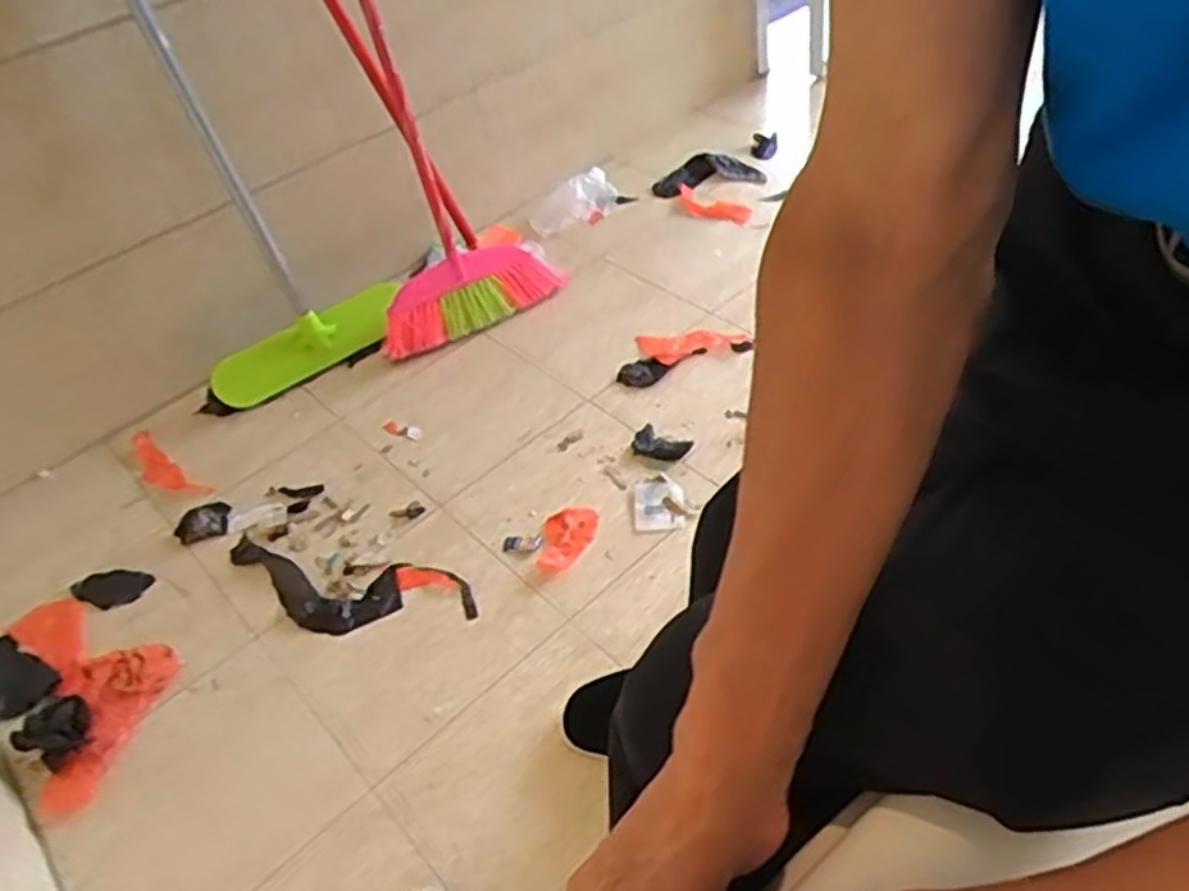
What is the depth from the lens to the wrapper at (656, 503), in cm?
121.1
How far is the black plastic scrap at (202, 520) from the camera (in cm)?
119.1
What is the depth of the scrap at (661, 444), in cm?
130.0
